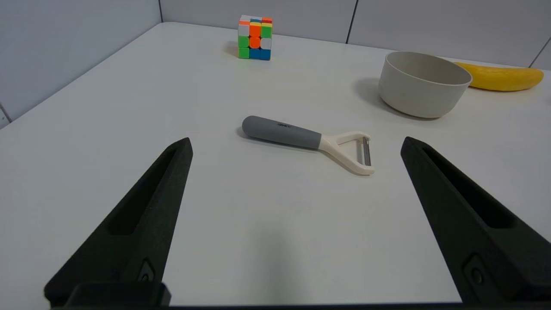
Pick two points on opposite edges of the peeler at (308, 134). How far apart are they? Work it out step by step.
Actual span: about 13.7 cm
Edges: (251, 115), (369, 156)
Span in pixels = sqrt((369 - 251)^2 + (156 - 115)^2) = 125 px
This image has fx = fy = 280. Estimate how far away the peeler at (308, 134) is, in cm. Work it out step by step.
Distance from the camera = focal length * actual span / span in pixels = 280 * 13.7 / 125 = 30.7 cm
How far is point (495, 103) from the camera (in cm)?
44.8
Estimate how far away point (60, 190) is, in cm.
22.8
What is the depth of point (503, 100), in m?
0.457
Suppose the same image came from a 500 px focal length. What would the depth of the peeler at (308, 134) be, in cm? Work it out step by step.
Distance from the camera = focal length * actual span / span in pixels = 500 * 13.7 / 125 = 54.8 cm
